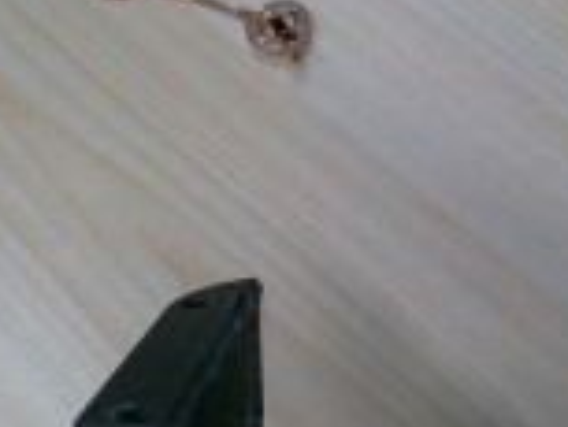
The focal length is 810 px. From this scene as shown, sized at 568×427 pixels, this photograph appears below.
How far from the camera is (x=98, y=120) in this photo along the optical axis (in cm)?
16.3

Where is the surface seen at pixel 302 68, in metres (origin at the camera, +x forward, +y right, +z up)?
(0.157, 0.004, 0.027)

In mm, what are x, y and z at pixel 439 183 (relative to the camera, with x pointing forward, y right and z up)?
(143, 28, 5)

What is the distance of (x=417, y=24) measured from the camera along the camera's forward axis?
155mm

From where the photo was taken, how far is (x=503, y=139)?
14.3 centimetres

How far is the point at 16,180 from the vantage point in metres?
0.16

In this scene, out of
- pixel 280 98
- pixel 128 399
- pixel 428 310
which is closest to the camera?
pixel 128 399

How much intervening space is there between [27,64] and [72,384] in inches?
2.58

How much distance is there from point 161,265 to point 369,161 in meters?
0.04

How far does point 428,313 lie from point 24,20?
10.2cm

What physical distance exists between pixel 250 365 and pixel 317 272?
2.03 inches

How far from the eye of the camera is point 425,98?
0.15m

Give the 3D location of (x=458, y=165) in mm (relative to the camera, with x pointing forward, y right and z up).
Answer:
(143, 32, 9)

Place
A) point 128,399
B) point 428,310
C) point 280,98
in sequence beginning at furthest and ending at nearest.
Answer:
point 280,98 > point 428,310 > point 128,399

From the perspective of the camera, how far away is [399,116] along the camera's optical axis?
0.15m

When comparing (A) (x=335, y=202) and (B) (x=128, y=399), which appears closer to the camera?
(B) (x=128, y=399)

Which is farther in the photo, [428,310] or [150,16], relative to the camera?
[150,16]

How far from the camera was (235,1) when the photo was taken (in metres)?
0.17

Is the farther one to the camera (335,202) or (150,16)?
(150,16)

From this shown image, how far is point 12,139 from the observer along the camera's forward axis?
16.6 cm

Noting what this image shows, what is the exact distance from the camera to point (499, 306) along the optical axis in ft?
0.44

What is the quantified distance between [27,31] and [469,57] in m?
0.09
